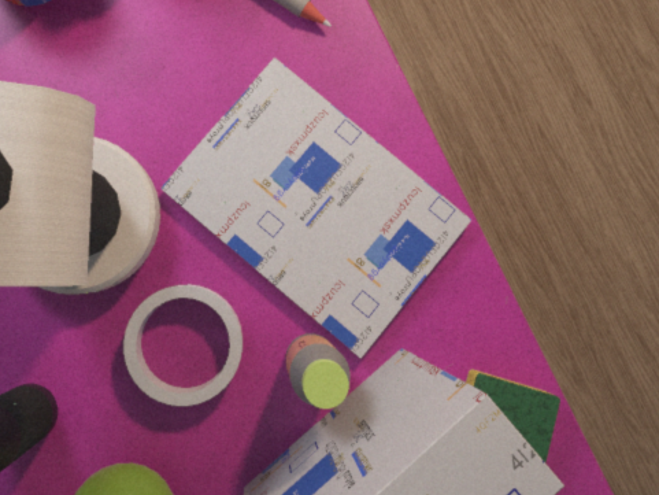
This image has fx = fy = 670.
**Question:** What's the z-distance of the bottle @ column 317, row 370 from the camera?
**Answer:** 45.3 centimeters

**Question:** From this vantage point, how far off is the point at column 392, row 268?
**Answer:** 57.9 centimeters

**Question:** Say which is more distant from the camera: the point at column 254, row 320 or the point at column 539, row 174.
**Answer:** the point at column 539, row 174

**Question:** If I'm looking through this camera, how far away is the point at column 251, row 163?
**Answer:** 56.8 centimeters

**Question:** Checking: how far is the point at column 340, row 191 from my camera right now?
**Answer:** 57.6 centimeters

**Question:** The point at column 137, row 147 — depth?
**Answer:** 57.1 centimeters

